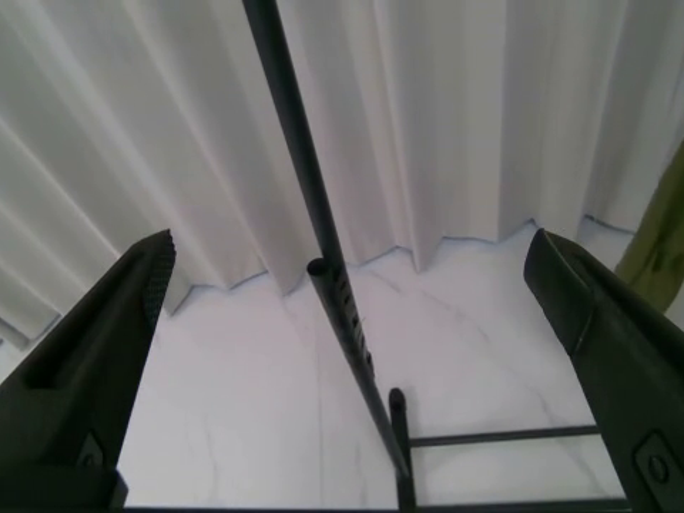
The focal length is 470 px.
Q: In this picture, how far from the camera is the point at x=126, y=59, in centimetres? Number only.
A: 88.7
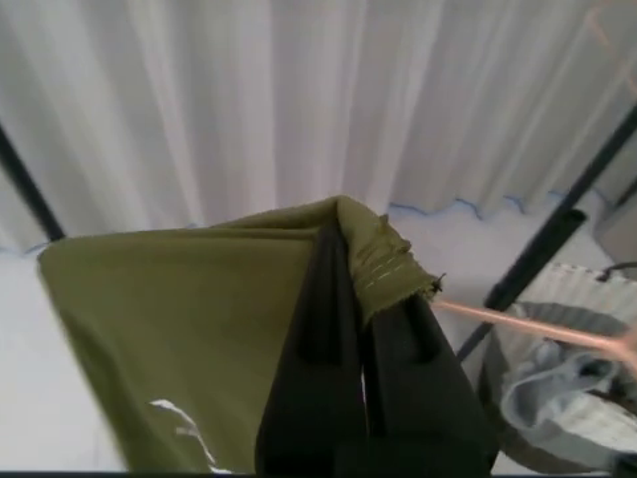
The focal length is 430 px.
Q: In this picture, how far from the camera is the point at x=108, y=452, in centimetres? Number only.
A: 101.6
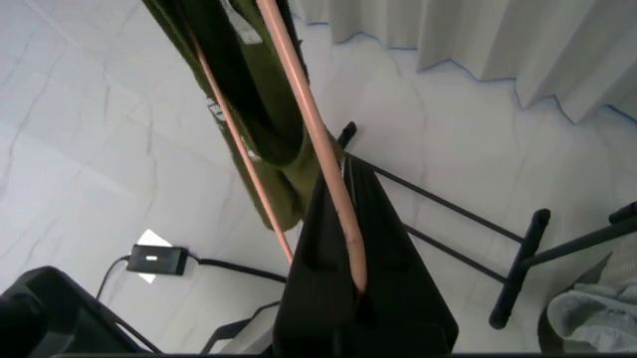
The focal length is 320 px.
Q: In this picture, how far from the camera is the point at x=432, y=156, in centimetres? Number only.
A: 116.0
